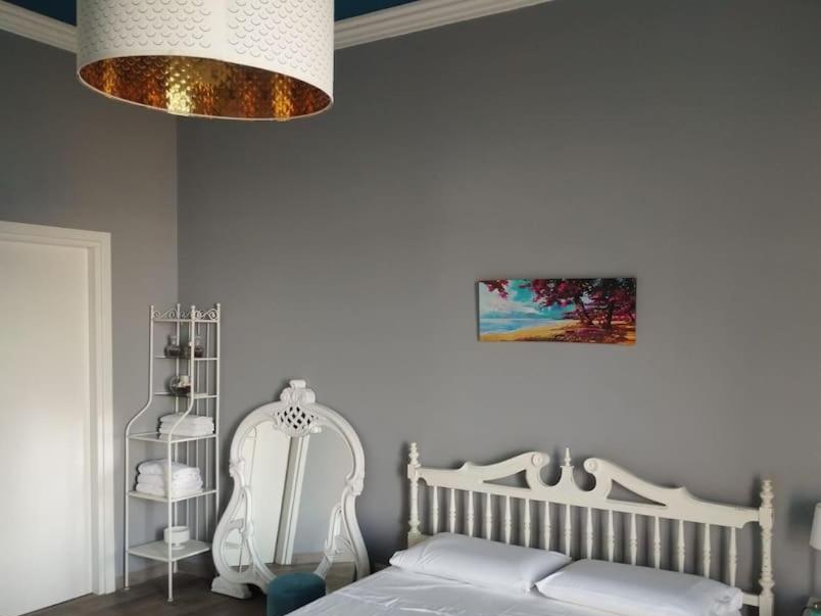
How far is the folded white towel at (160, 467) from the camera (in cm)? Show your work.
Edge pixels: (137, 465), (199, 470)
Actual span: about 35.7 cm
Span in pixels = sqrt((199 - 137)^2 + (470 - 465)^2) = 62 px
Focal length: about 790 px
Depth = focal length * actual span / span in pixels = 790 * 35.7 / 62 = 454.9 cm
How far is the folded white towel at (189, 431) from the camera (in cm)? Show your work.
Edge pixels: (159, 432), (214, 430)
Actual span: about 31.4 cm
Span in pixels = sqrt((214 - 159)^2 + (432 - 430)^2) = 55 px
Depth = focal length * actual span / span in pixels = 790 * 31.4 / 55 = 451.0 cm
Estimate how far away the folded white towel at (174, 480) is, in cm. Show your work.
Edge pixels: (136, 480), (201, 479)
Actual span: about 36.7 cm
Span in pixels = sqrt((201 - 136)^2 + (480 - 479)^2) = 65 px
Depth = focal length * actual span / span in pixels = 790 * 36.7 / 65 = 446.0 cm
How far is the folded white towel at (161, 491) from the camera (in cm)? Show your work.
Edge pixels: (136, 490), (202, 488)
Actual span: about 37.8 cm
Span in pixels = sqrt((202 - 136)^2 + (490 - 488)^2) = 66 px
Depth = focal length * actual span / span in pixels = 790 * 37.8 / 66 = 452.5 cm
